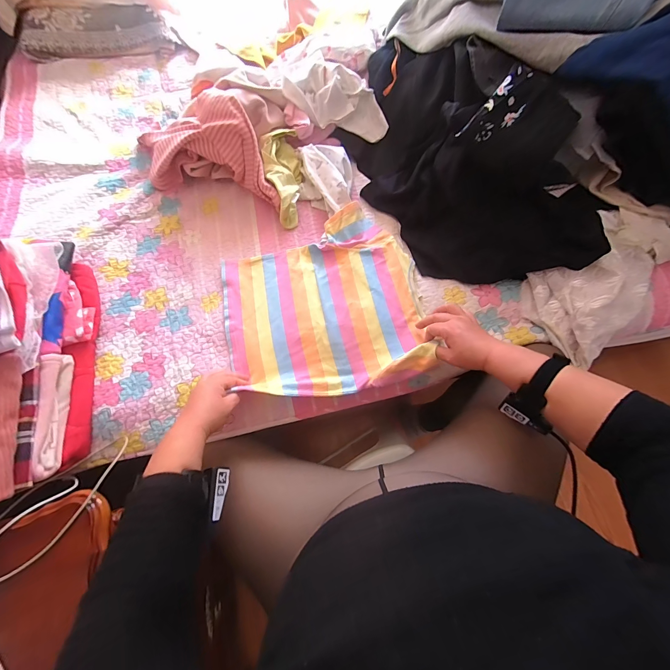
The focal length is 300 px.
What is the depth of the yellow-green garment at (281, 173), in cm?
67.2
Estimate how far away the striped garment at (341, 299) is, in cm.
57.8
